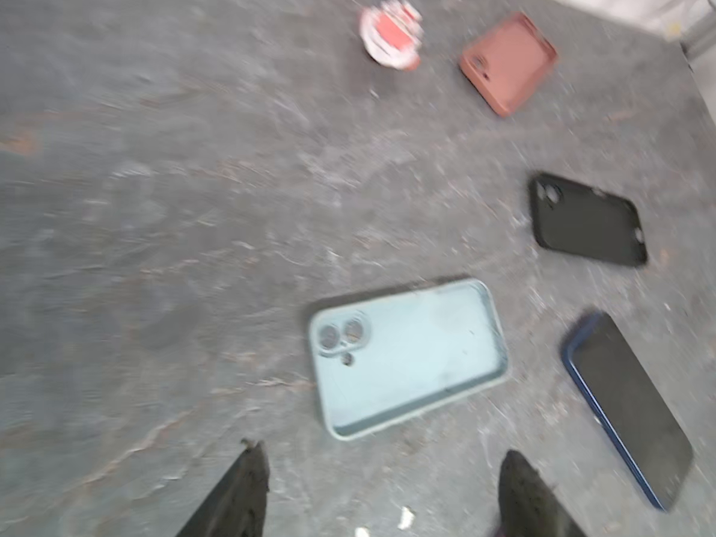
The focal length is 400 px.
Depth reading at the case at x=409, y=359? Give it in millimeters. Answer: 288
Depth difference? the spot at x=670, y=159 vs. the spot at x=707, y=486. Give it in millimeters. Answer: 139
How far into the scene is the spot at x=671, y=518, counting from the camera? Give it in millimeters. Answer: 333
